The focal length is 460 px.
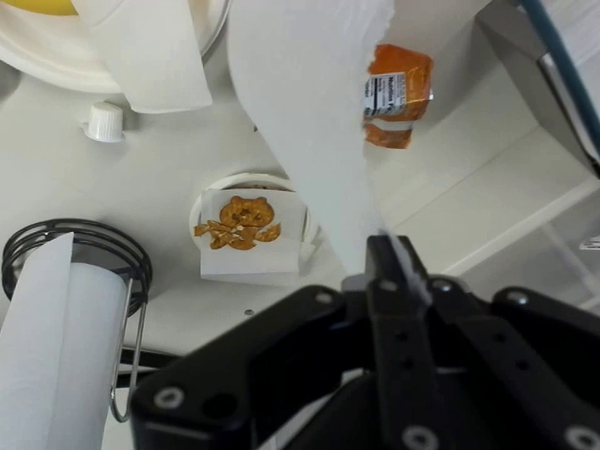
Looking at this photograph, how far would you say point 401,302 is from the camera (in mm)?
122

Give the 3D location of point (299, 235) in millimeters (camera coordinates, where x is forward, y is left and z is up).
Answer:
(560, 0, -13)

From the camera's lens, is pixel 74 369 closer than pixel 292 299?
No

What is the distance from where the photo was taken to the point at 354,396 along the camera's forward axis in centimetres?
8.9

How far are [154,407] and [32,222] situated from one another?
50.9cm

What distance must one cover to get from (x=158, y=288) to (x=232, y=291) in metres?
0.098

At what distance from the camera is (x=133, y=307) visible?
0.573 metres

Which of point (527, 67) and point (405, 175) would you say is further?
point (405, 175)

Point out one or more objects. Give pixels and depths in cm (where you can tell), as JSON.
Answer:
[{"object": "paper towel", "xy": [313, 106]}, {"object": "roll", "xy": [47, 356], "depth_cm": 40.8}]

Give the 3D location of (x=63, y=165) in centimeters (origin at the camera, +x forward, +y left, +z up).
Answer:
(47.4, 24.3, 6.1)

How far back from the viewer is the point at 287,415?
11.2 centimetres

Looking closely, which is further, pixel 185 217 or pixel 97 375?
pixel 185 217

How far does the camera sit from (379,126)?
415mm

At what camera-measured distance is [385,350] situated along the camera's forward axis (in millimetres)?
93

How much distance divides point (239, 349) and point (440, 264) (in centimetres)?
45.9

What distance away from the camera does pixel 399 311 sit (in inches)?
4.55

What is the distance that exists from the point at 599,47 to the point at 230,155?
0.337m

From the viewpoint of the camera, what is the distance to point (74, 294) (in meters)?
0.468
